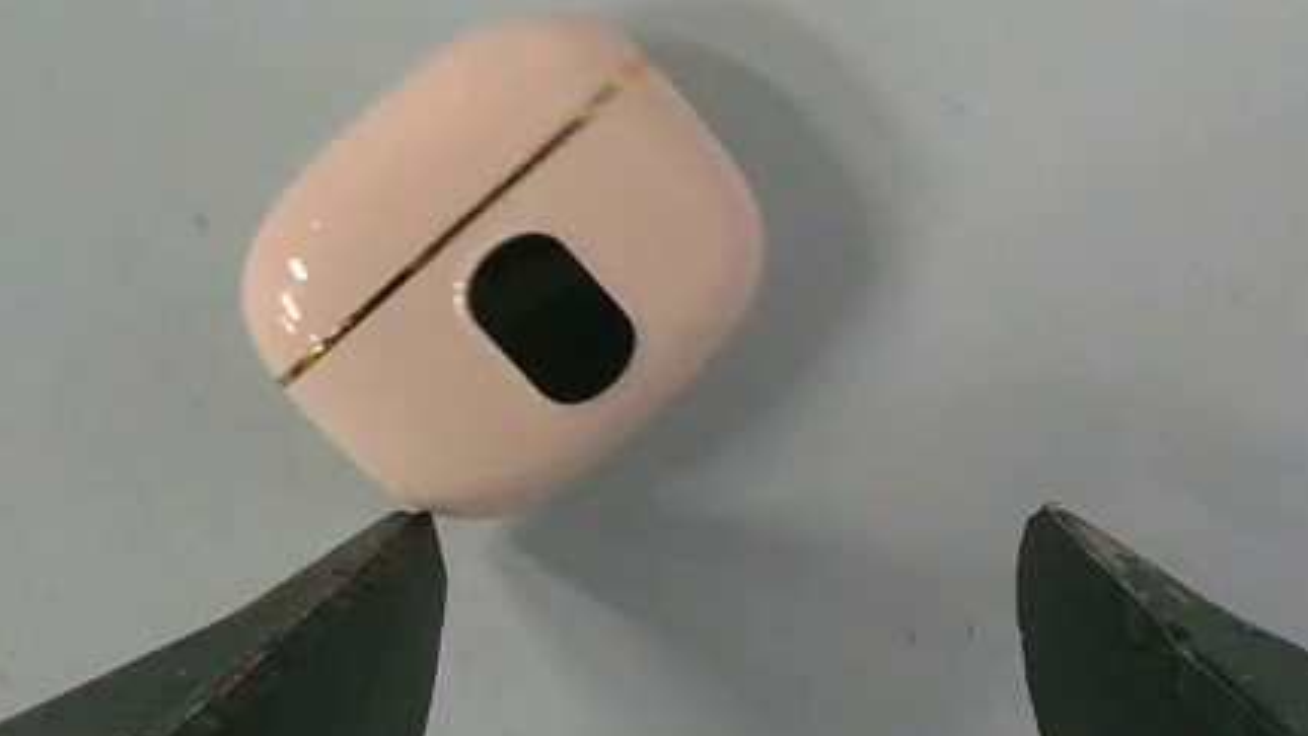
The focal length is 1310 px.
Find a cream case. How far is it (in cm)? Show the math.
Location: (509, 247)
Endpoints: (319, 425), (691, 107)
Size in the image = sqrt((691 - 319)**2 + (425 - 107)**2) = 489 px
True size ~ 5.2 cm
Distance = focal length * true size / size in the image = 1310 * 5.2 / 489 = 13.9 cm
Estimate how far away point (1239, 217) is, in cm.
17.3
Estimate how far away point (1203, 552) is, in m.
0.180
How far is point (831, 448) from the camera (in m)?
0.167
